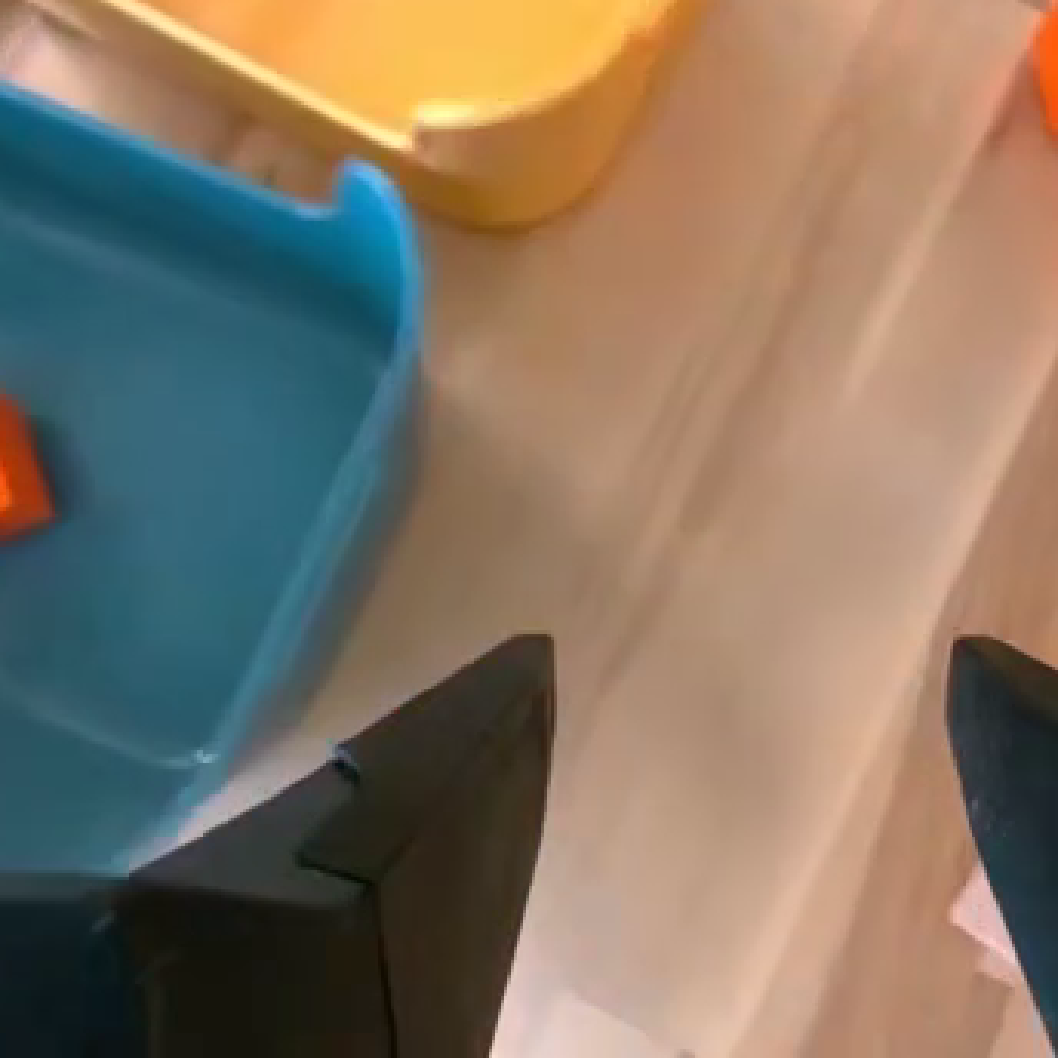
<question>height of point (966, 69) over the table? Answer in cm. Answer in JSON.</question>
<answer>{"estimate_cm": 0.0}</answer>
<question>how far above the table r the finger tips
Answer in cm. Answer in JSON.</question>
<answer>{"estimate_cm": 14.2}</answer>
